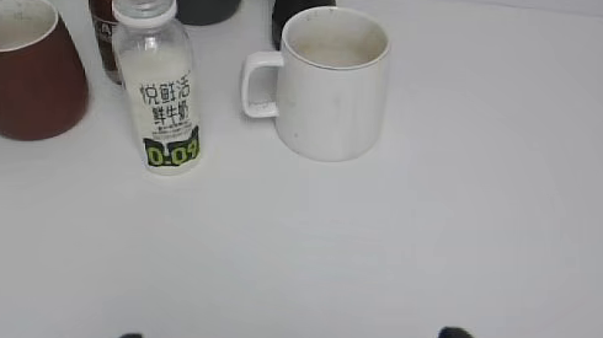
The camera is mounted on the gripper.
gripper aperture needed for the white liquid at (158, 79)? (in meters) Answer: 0.044
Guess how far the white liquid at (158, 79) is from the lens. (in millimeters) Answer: 387
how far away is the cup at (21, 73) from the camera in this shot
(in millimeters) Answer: 432
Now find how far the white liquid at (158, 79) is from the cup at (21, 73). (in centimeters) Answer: 11.7
